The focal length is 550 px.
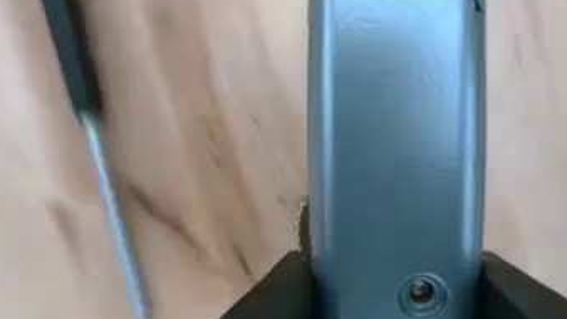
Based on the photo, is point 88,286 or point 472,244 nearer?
point 472,244

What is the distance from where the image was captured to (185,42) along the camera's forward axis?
0.162 m

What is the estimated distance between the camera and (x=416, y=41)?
0.264ft

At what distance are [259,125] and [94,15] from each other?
0.056m

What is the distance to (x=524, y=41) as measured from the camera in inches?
6.28

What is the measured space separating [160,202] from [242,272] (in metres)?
0.032

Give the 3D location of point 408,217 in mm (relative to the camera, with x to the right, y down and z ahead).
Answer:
(20, 9, 85)

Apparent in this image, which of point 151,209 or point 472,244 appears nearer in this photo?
point 472,244

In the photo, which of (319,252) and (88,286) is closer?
(319,252)

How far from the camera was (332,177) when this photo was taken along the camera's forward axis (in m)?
0.085

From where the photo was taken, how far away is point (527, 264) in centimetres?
16.3

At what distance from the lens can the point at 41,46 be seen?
0.536 feet

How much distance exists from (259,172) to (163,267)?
0.040 metres

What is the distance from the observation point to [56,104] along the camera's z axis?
0.164 meters

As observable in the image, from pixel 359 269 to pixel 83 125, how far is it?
0.353 ft

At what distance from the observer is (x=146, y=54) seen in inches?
6.41

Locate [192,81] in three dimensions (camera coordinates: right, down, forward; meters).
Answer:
(-0.026, -0.023, 0.163)

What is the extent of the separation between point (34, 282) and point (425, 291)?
0.413 feet

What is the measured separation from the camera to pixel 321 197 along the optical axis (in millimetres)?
87

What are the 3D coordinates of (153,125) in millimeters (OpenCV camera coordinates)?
(-37, -10, 164)

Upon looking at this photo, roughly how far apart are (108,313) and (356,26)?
0.410 feet
